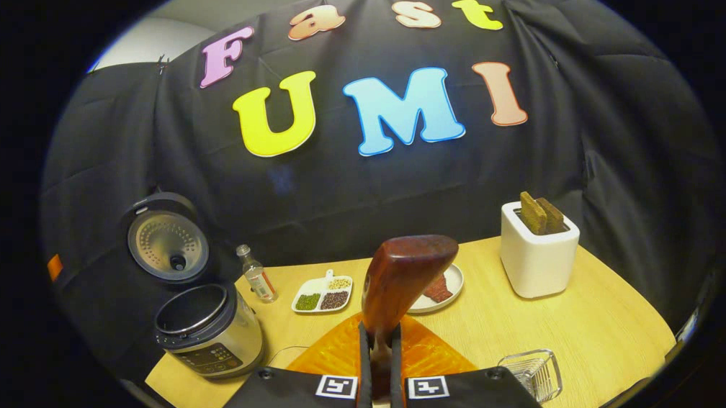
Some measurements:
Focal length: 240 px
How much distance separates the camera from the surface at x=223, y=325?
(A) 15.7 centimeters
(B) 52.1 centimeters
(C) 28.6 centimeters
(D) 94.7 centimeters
C
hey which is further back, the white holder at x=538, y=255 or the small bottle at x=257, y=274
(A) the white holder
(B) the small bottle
B
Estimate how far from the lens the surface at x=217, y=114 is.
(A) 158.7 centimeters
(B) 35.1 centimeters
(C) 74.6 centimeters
C
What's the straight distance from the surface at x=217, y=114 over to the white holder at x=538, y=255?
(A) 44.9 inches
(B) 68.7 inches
A
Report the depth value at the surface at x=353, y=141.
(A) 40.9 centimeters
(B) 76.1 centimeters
B
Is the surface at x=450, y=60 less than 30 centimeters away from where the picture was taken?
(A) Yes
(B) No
B
